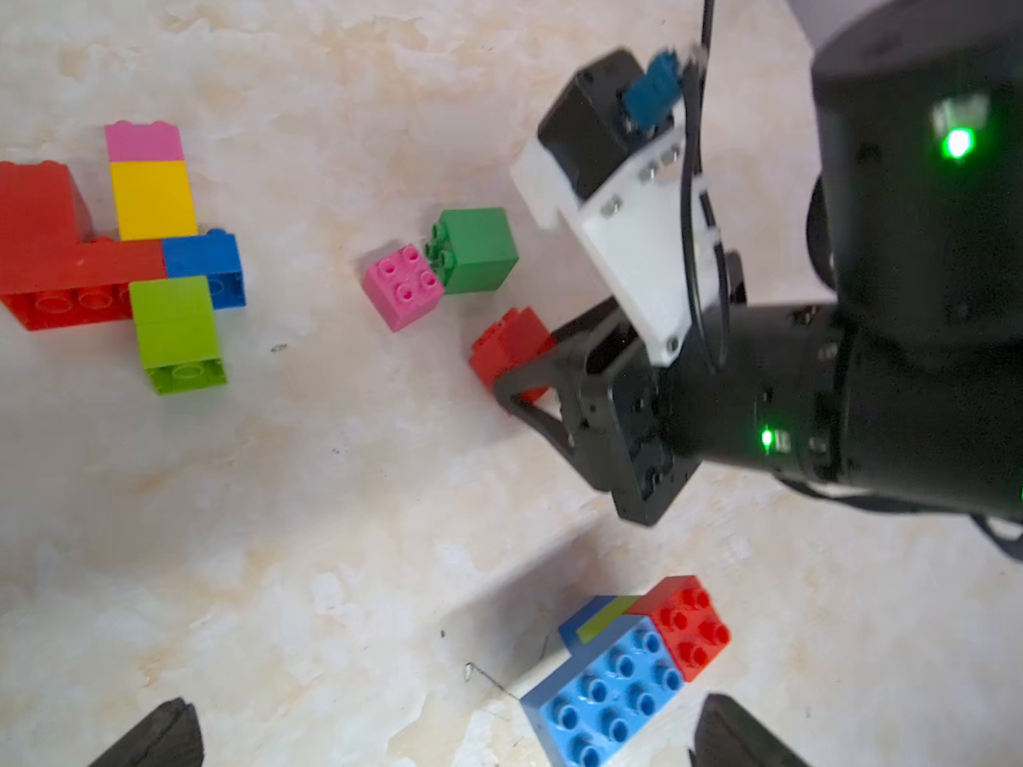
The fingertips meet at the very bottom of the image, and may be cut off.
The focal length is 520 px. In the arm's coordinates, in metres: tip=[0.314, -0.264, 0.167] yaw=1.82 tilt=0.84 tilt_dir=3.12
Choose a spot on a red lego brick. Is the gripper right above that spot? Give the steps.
Red lego brick: pixel (518, 339)
Spot straight below the gripper: (341, 670)
Offset right in the picture ~ 0.078 m
Offset up in the picture ~ 0.149 m
Picture right, in the arm's axes = (cos(yaw), sin(yaw)) = (cos(1.82), sin(1.82)) = (-0.247, 0.969)
Picture up, in the arm's axes = (-sin(yaw), cos(yaw)) = (-0.969, -0.247)
Move = offset right * picture right + offset up * picture up = 0.078 * (-0.247, 0.969) + 0.149 * (-0.969, -0.247) = (-0.164, 0.039) m
Goal = tip + move = (0.314, -0.264) + (-0.164, 0.039) = (0.150, -0.225) m
Distance to move = sqrt((-0.164)**2 + 0.039**2) = 0.169 m
Lined up (within 0.02 m)? 0.169 >= 0.02, so no
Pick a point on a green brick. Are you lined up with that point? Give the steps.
Green brick: pixel (471, 256)
Spot straight below the gripper: (341, 670)
Offset right in the picture ~ 0.054 m
Offset up in the picture ~ 0.195 m
Picture right, in the arm's axes = (cos(yaw), sin(yaw)) = (cos(1.82), sin(1.82)) = (-0.247, 0.969)
Picture up, in the arm's axes = (-sin(yaw), cos(yaw)) = (-0.969, -0.247)
Move = offset right * picture right + offset up * picture up = 0.054 * (-0.247, 0.969) + 0.195 * (-0.969, -0.247) = (-0.202, 0.004) m
Goal = tip + move = (0.314, -0.264) + (-0.202, 0.004) = (0.112, -0.260) m
Distance to move = sqrt((-0.202)**2 + 0.004**2) = 0.202 m
Lined up (within 0.02 m)? 0.202 >= 0.02, so no
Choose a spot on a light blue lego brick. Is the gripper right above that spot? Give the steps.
Light blue lego brick: pixel (606, 694)
Spot straight below the gripper: (341, 670)
Offset right in the picture ~ 0.099 m
Offset up in the picture ~ -0.007 m
Picture right, in the arm's axes = (cos(yaw), sin(yaw)) = (cos(1.82), sin(1.82)) = (-0.247, 0.969)
Picture up, in the arm's axes = (-sin(yaw), cos(yaw)) = (-0.969, -0.247)
Move = offset right * picture right + offset up * picture up = 0.099 * (-0.247, 0.969) + (-0.007) * (-0.969, -0.247) = (-0.018, 0.098) m
Goal = tip + move = (0.314, -0.264) + (-0.018, 0.098) = (0.296, -0.166) m
Distance to move = sqrt((-0.018)**2 + 0.098**2) = 0.100 m
Lined up (within 0.02 m)? 0.100 >= 0.02, so no
